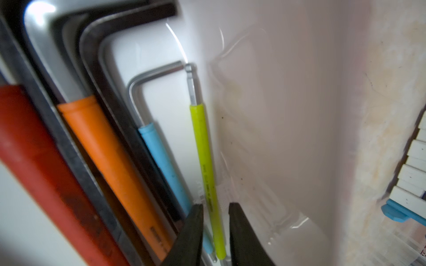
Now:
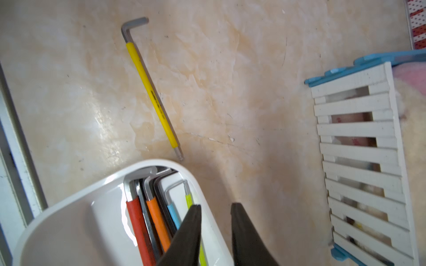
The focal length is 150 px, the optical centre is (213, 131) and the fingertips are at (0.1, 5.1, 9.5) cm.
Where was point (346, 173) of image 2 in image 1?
out of view
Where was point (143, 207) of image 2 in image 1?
[53, 125]
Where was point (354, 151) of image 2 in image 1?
out of view
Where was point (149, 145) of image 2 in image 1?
out of view
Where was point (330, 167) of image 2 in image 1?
out of view
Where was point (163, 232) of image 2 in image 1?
[130, 192]
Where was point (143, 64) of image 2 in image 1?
out of view
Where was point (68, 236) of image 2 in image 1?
out of view
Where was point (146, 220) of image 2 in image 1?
[70, 160]
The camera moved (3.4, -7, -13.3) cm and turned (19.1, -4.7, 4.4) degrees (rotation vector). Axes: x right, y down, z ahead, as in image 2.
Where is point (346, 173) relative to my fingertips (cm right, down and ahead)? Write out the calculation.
In image 1: out of view, so can't triangulate
Depth by eye: about 23.7 cm
Right of the camera: about 21.1 cm
Down from the camera: about 6.2 cm
From the fingertips = (right, down, depth) - fingertips = (21.1, 6.2, 23.7) - (0.1, 5.1, 9.5) = (21.0, 1.1, 14.2) cm
Would closing now pinch that exact spot? no
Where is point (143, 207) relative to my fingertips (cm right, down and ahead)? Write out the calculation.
In image 1: (53, 125)
Lens distortion: small
Corrected for the turn = (53, 125) rotated by (-19.1, 4.7, -4.4) degrees = (71, 187)
Parallax in x = 71 - 143 = -72 px
Pixels from centre = 71 - 213 = -142 px
Depth = (focal length * move right - pixels from centre * move ahead) / parallax = (150 * 3.4 - (-142) * (-13.3)) / (-72) = (510 - 1888.6) / (-72) = -1378.6 / (-72) = 19.1 cm
Right of the camera: about -9.1 cm
Down from the camera: about 9.1 cm
From the fingertips = (right, down, depth) - fingertips = (-9.1, 9.1, 19.1) - (0.1, 5.1, 9.5) = (-9.2, 4.0, 9.6) cm
Would closing now pinch that exact spot? no
